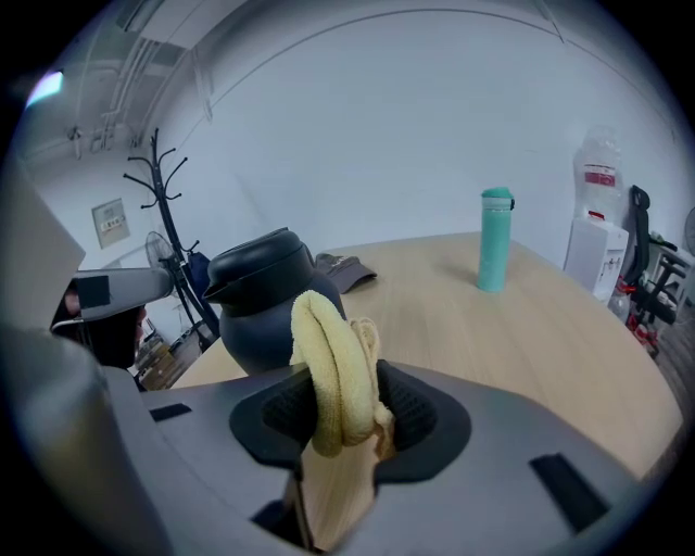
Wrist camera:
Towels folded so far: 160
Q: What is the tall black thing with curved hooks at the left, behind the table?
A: A coat rack
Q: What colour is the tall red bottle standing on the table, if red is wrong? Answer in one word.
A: Turquoise
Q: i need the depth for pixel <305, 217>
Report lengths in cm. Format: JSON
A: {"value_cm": 101.6}
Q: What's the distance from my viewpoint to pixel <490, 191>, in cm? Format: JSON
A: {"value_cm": 24.7}
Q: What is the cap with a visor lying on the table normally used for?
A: It is worn on the head to keep the sun out of the eyes.
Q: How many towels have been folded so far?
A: 160 towels
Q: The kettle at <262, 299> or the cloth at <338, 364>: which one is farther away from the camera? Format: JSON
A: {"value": "kettle"}
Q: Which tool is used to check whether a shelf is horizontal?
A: A spirit level
